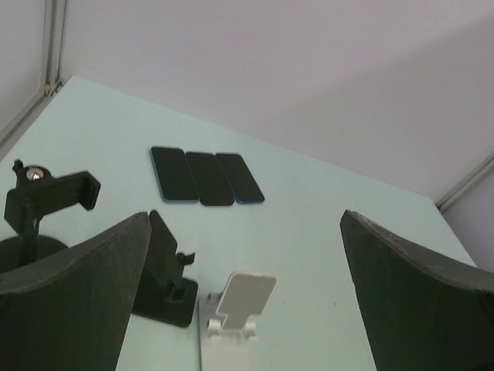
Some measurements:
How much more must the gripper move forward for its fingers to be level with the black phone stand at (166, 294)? 5.8 centimeters.
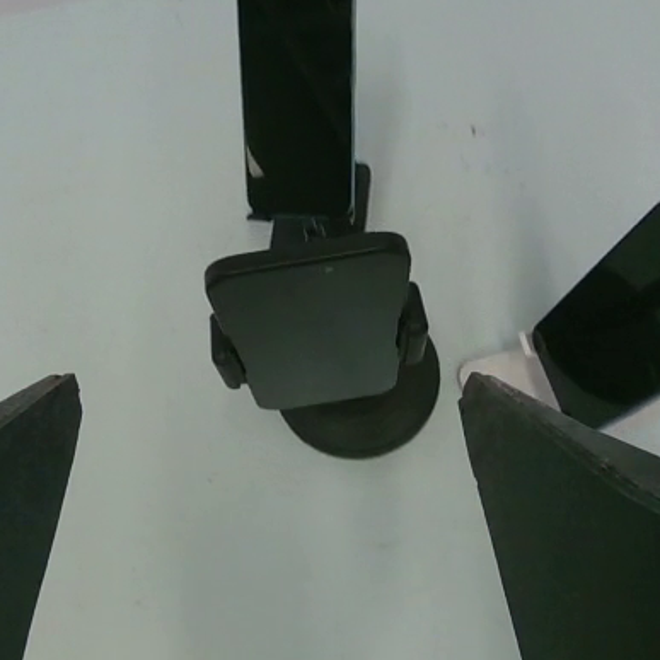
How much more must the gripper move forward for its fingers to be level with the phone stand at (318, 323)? 8.0 centimeters.
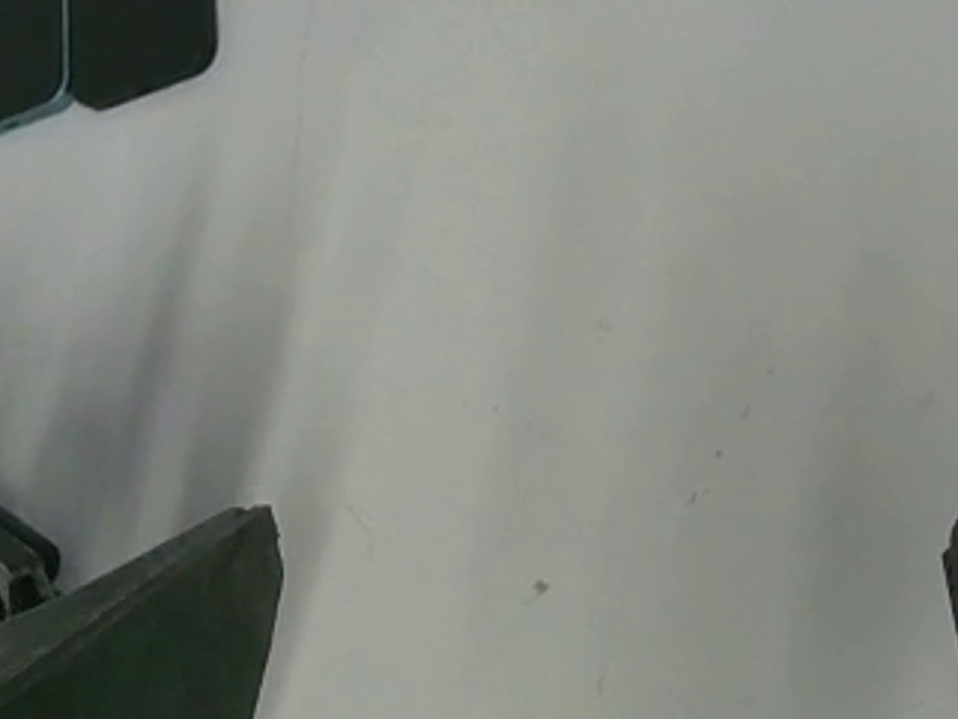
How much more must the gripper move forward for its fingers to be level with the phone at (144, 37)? 34.0 centimeters.
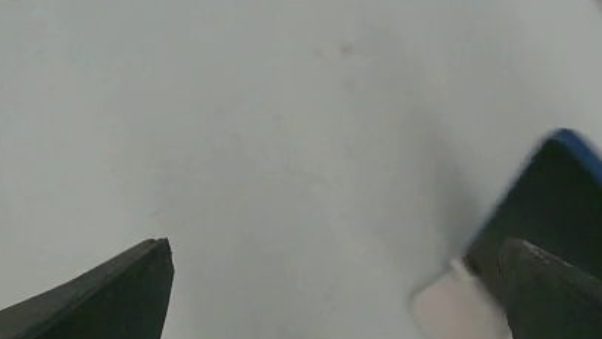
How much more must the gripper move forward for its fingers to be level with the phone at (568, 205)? 5.6 centimeters.
